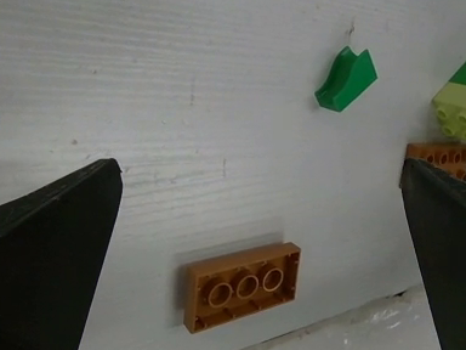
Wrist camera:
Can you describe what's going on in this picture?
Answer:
A camera looks down at a pale, scuffed surface with a few toy building bricks scattered on it. A brown brick lies with its hollow underside showing, a green piece sits apart from it, and more bricks are partly cut off at the right side. Two dark gripper fingers frame the view, with nothing held between them.
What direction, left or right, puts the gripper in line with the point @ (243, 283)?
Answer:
Measured against the claw, the point @ (243, 283) lies left.
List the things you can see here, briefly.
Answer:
Brown bricks, green pieces, dark gripper fingers, pale surface
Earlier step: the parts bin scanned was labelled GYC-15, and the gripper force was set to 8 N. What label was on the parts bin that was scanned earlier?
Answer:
The parts bin was labelled GYC-15.
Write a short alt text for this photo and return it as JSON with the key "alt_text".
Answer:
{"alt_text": "Toy building bricks in brown and green on a pale surface, seen between two dark gripper fingers"}
